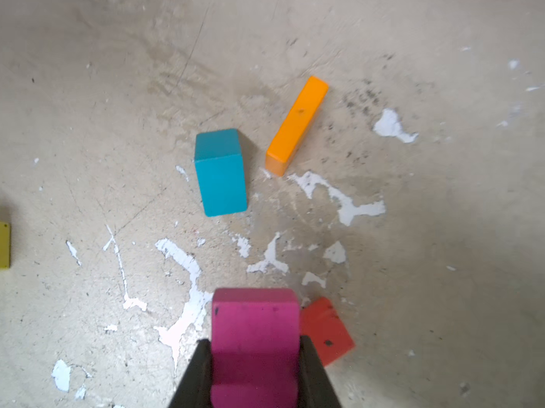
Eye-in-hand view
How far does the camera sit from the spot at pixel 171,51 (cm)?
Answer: 20 centimeters
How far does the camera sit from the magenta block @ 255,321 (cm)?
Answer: 8 centimeters
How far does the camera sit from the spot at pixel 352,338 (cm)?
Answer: 17 centimeters
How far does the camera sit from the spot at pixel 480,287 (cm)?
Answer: 19 centimeters
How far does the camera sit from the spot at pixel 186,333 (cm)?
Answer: 16 centimeters
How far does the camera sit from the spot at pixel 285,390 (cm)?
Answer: 8 centimeters
